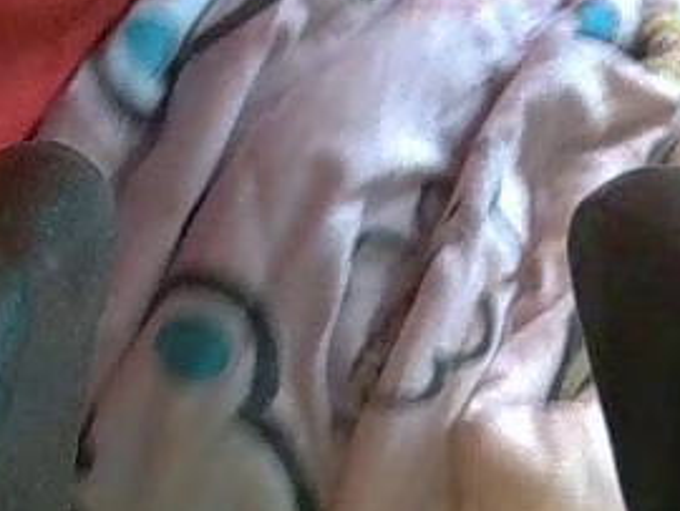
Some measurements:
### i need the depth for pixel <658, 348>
8.9 cm

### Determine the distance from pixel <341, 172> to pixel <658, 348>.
29.5 cm

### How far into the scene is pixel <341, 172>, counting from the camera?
37.9 cm

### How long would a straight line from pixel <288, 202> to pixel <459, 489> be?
11.6 cm

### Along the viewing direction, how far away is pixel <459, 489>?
35.0 cm

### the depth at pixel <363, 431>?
37.1 cm

